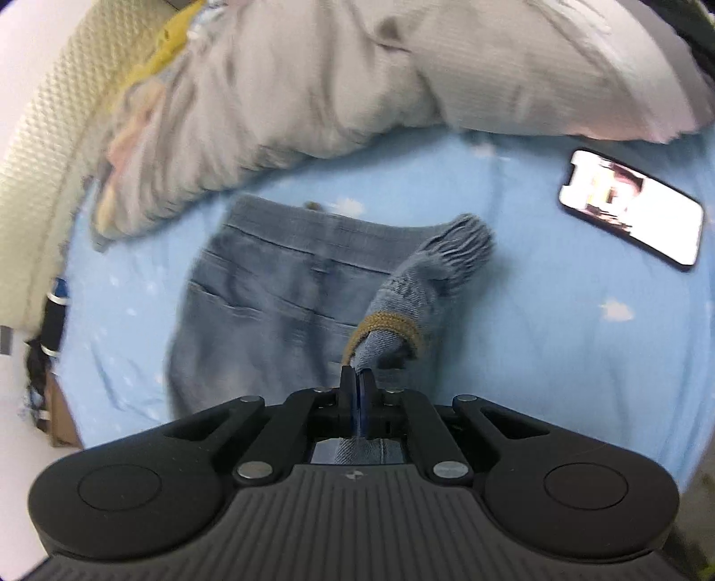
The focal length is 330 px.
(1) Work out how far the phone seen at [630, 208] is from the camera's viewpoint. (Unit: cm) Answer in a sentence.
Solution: Seen from the camera, the phone seen at [630, 208] lies at a depth of 21.2 cm.
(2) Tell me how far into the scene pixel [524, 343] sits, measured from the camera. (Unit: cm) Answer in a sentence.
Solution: Seen from the camera, pixel [524, 343] lies at a depth of 24.8 cm.
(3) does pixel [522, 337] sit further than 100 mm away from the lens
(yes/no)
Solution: Yes
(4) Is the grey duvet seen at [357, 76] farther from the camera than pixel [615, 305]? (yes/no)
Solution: Yes
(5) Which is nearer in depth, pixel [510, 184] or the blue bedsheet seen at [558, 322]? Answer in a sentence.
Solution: Depth-wise, of pixel [510, 184] and the blue bedsheet seen at [558, 322], the nearer is the blue bedsheet seen at [558, 322].
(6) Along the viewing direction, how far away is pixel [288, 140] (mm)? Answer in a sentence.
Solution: The estimated depth of pixel [288, 140] from the camera is 322 mm.
